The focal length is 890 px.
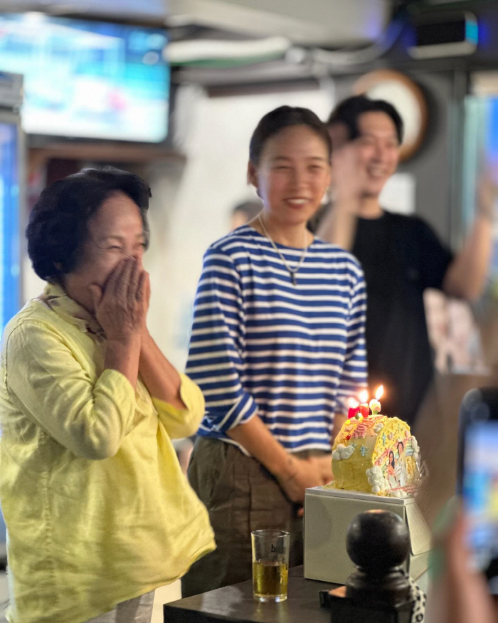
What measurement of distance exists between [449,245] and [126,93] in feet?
5.53

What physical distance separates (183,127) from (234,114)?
0.90ft

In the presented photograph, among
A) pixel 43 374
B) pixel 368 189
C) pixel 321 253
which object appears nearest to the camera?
pixel 43 374

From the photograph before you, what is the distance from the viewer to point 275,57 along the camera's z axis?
438 cm

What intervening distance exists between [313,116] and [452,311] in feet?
6.44

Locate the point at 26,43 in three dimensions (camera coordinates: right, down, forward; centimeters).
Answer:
(-95, -115, 380)

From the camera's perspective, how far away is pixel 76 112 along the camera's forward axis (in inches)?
161

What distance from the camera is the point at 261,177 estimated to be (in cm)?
211

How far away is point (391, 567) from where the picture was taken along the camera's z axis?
1229 millimetres

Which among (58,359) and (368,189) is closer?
(58,359)

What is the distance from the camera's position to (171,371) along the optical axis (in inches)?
67.4

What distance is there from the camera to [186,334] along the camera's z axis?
181 inches

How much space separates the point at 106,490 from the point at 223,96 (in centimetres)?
336

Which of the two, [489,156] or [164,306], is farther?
[164,306]

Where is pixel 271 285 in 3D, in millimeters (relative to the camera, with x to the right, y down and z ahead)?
(52, -61, 2047)

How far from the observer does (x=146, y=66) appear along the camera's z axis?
14.1ft

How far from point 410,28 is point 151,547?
320cm

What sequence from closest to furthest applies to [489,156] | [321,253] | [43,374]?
[43,374] < [321,253] < [489,156]

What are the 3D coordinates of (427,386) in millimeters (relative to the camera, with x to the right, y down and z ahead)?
(614, 257, 3066)

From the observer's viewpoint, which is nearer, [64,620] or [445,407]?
[64,620]

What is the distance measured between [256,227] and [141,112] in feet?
8.09

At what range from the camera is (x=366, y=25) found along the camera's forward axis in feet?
13.5

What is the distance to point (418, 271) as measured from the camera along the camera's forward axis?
2.72 metres
